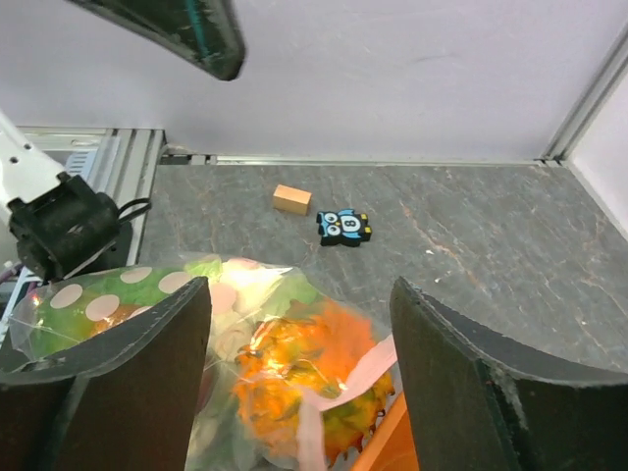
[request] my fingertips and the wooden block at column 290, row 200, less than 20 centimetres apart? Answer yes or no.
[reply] no
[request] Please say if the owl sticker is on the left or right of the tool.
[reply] right
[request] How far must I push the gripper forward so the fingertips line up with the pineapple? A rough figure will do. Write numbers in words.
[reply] three centimetres
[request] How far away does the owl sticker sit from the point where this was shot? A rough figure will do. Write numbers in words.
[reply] fifty-seven centimetres
